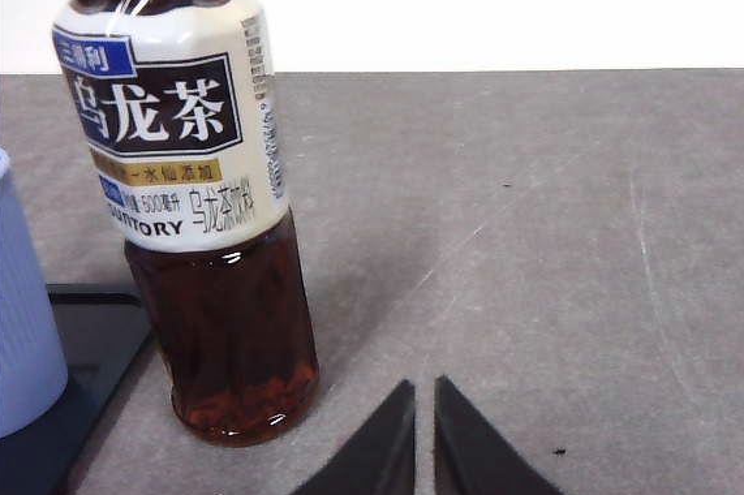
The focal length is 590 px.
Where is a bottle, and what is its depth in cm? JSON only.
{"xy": [160, 38], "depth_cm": 15.9}
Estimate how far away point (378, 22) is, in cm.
64.7
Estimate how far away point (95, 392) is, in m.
0.267
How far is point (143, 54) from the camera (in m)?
0.159
